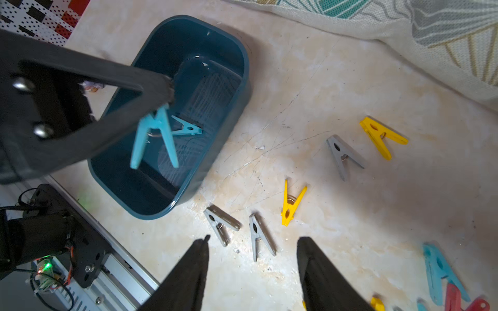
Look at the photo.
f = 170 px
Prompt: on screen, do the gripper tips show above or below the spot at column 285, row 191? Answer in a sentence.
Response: The gripper tips appear below the spot at column 285, row 191 in the image.

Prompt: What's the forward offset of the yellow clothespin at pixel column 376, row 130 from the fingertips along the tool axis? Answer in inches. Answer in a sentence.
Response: Counting only the direction the gripper points, the yellow clothespin at pixel column 376, row 130 is ahead of the jaw tips by 6 in.

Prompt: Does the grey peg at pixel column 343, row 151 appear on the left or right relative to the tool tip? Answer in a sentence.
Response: The side of the gripper that the grey peg at pixel column 343, row 151 is on is the right.

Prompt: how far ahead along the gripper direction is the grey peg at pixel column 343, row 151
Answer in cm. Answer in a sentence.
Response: To be level with the grey peg at pixel column 343, row 151, the gripper must still advance 14 cm.

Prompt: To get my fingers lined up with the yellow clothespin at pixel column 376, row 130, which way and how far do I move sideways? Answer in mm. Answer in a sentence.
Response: The left/right gap between the gripper fingers and the yellow clothespin at pixel column 376, row 130 measures 156 mm to the right.

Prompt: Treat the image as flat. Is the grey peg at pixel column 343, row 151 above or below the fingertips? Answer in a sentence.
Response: The grey peg at pixel column 343, row 151 appears above the fingertips in the image.

